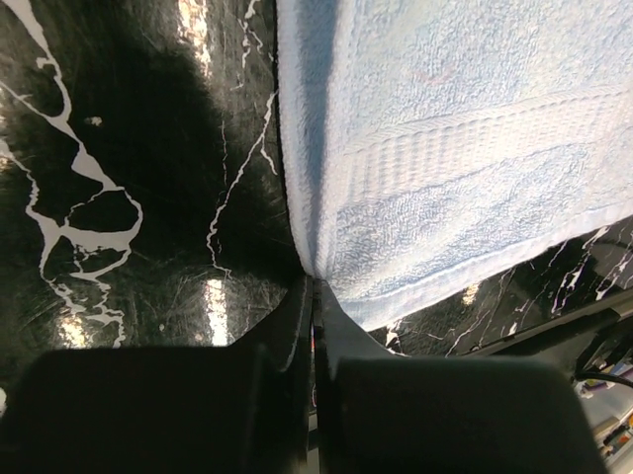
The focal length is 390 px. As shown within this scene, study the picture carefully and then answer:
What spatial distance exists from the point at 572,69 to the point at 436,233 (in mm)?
83

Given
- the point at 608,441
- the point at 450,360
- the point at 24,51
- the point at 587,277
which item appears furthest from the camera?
the point at 608,441

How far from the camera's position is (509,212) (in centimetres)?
18.4

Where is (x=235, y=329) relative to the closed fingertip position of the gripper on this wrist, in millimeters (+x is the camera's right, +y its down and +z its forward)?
(-30, 15, 0)

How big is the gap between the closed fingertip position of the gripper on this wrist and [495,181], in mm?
92

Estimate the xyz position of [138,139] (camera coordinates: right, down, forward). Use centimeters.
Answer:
(-4.6, -2.6, 9.7)

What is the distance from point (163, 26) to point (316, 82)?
0.041 metres

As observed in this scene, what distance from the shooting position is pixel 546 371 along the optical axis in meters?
0.034

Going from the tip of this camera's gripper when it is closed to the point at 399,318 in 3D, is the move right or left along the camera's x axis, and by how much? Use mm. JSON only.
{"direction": "right", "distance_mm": 41}

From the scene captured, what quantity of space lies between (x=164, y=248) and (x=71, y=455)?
93 millimetres

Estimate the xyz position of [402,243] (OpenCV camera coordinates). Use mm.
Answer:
(35, 1, 160)

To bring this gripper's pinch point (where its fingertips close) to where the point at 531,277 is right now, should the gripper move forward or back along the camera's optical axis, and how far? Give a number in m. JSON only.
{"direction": "forward", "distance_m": 0.090}

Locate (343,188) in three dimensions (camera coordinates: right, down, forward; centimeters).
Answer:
(0.9, -1.8, 13.2)

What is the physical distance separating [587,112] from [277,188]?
0.146 meters

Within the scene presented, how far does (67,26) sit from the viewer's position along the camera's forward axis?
8.0cm

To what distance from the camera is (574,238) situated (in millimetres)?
236

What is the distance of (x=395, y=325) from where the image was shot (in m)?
0.199

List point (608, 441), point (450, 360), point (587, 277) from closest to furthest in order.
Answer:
point (450, 360) < point (587, 277) < point (608, 441)

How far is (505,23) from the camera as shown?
4.93 inches

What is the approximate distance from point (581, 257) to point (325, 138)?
0.225m

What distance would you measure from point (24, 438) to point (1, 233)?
88 mm

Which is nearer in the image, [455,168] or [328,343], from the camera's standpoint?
[328,343]

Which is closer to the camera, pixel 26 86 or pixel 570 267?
pixel 26 86

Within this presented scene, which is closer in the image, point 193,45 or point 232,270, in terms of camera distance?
point 193,45

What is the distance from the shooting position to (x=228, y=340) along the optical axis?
151 mm

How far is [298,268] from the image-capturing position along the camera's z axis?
147 millimetres

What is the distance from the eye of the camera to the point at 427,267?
0.580ft
